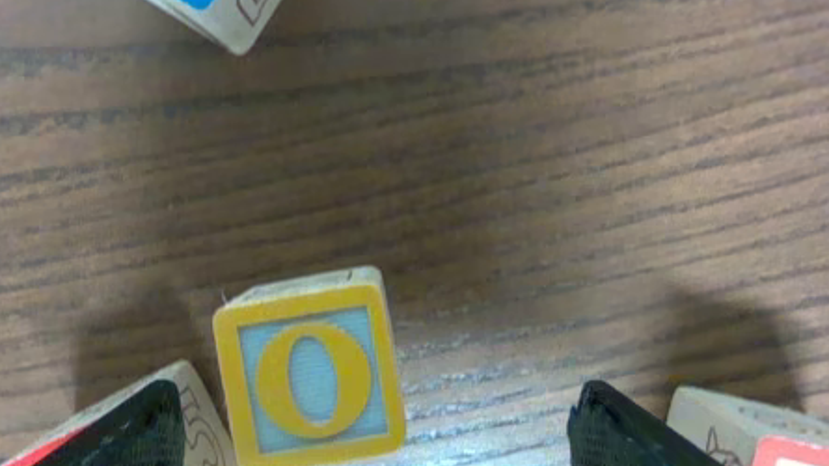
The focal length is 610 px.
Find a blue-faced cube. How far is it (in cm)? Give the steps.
Position in the image: (302, 332)
Edges: (225, 386), (393, 357)
Span in the image = sqrt((393 - 225)^2 + (386 - 357)^2) = 170 px
Physical span ≈ 2.9 cm
Depth = focal length * physical span / span in the image = 610 * 2.9 / 170 = 10.4 cm
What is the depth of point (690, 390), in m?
0.129
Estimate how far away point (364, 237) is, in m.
0.133
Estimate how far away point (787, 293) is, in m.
0.131
